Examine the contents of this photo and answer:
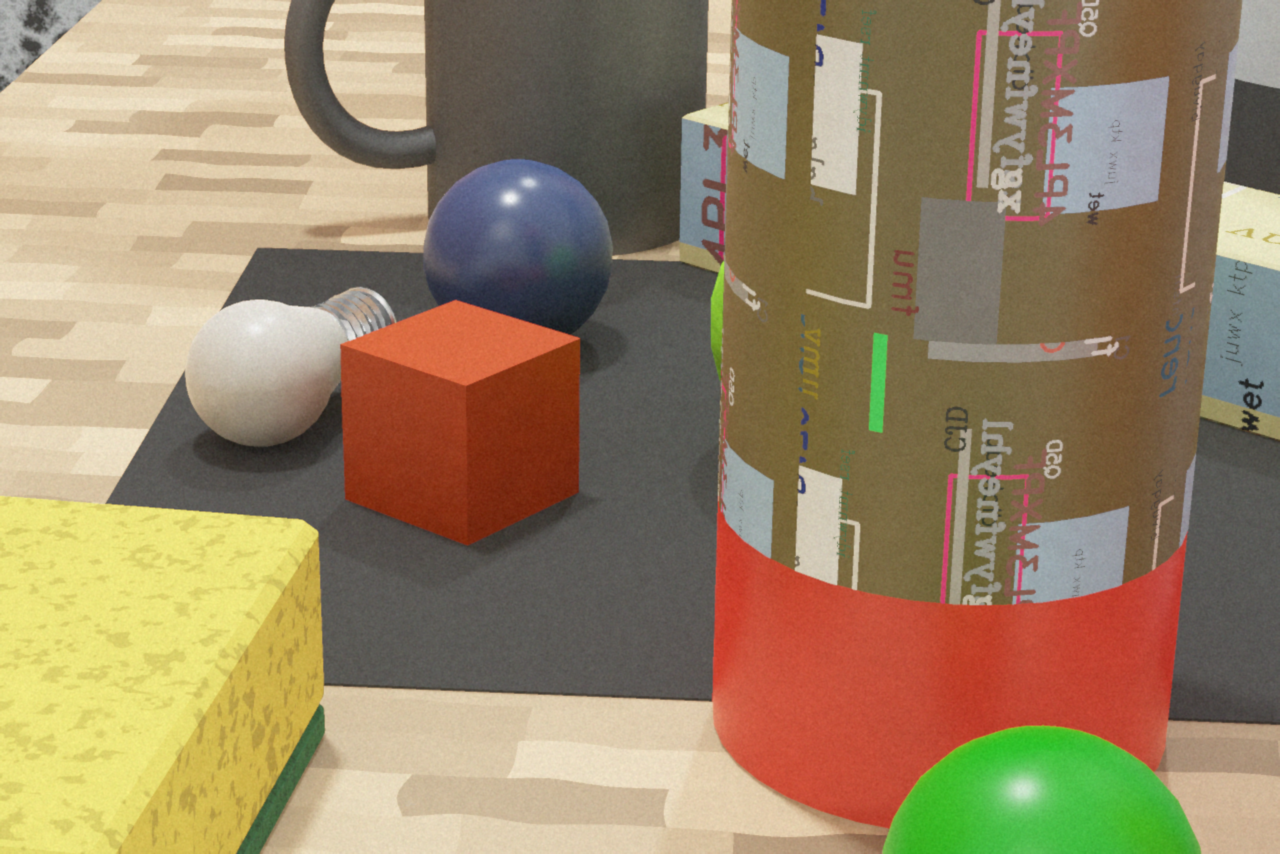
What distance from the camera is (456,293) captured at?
587 millimetres

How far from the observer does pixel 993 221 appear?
1.234 feet

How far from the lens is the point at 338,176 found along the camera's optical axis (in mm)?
727

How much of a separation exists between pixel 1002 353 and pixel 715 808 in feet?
0.296

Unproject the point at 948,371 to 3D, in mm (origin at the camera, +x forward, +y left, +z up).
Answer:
(386, -45, 8)

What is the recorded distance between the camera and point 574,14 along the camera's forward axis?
64.3 cm

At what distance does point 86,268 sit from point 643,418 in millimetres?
165

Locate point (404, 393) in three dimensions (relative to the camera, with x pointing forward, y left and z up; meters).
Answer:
(0.508, 0.045, 0.006)

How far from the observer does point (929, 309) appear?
0.382 m

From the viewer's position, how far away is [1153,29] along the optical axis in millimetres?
371

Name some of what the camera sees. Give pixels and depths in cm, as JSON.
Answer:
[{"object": "cube", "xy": [460, 420], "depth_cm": 50.1}]

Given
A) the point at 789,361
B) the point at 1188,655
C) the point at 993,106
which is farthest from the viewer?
the point at 1188,655

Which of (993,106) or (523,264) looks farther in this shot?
(523,264)

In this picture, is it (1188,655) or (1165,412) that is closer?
(1165,412)

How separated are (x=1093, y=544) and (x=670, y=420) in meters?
0.180

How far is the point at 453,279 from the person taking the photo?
1.921ft

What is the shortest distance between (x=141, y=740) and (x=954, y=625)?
122 mm

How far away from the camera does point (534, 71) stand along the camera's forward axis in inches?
25.53
